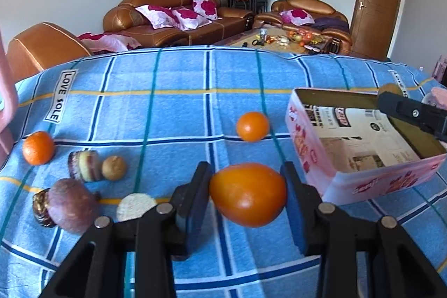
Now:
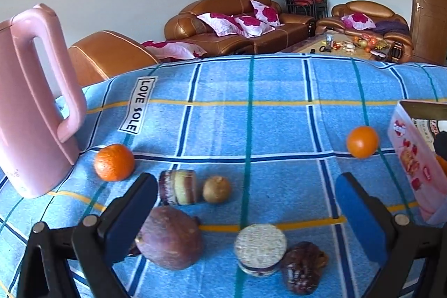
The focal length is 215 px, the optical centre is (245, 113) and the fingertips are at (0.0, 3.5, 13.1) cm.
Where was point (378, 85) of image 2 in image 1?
[280, 75]
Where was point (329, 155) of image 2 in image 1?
[219, 138]
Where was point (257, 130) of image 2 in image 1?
[156, 116]
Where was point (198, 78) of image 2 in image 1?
[111, 70]
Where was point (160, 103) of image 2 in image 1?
[78, 94]
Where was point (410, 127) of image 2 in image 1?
[301, 113]
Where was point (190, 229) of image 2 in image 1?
[83, 195]
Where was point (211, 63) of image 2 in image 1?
[123, 56]
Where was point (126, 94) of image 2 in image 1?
[51, 86]
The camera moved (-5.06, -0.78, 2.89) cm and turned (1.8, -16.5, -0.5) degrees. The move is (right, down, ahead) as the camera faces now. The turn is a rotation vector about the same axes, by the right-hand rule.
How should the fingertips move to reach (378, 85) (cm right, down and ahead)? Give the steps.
Same point in image 1: (280, 75)
Lens distortion: too large to triangulate
Depth by eye ≈ 27.0 cm
Right of the camera ≈ 19.7 cm
Down from the camera ≈ -4.1 cm
Offset = (right, down, depth) - fingertips = (19.7, -4.1, 27.0) - (0.0, 3.5, 13.1) = (19.7, -7.6, 13.9) cm
Is that point where the fingertips would close? no
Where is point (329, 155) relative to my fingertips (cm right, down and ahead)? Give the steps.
Same point in image 1: (219, 138)
Lens distortion: too large to triangulate
Depth by eye ≈ 21.7 cm
Right of the camera ≈ 9.2 cm
Down from the camera ≈ 4.5 cm
Offset = (right, down, depth) - fingertips = (9.2, 4.5, 21.7) - (0.0, 3.5, 13.1) = (9.2, 1.0, 8.6) cm
Is that point where the fingertips would close? no
